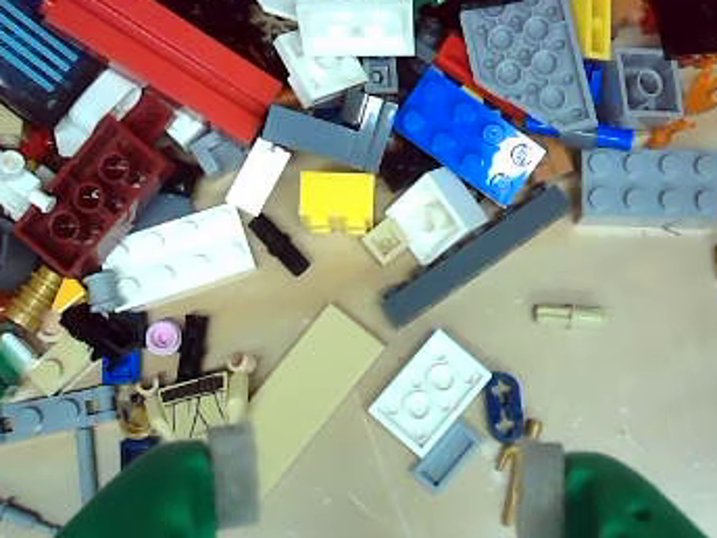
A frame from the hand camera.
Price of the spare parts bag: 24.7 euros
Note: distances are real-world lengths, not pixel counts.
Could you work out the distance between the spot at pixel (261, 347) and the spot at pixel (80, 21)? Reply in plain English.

Going straight from the spot at pixel (261, 347) to the spot at pixel (80, 21) covers 117mm.

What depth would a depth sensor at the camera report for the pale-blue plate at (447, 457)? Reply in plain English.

The distance between the lens and the pale-blue plate at (447, 457) is 248mm.

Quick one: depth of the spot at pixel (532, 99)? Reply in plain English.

The z-distance from the camera to the spot at pixel (532, 99) is 227mm.

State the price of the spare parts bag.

The spare parts bag costs 24.7 euros.

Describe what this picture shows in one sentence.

A pile of mixed toy building bricks and small parts in many colours is spread over a pale tan surface, with the two green and grey tips of a gripper at the bottom edge.

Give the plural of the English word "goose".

The plural of "goose" is "geese".

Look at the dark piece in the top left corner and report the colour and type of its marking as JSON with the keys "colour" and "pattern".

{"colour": "light blue", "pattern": "stripes"}

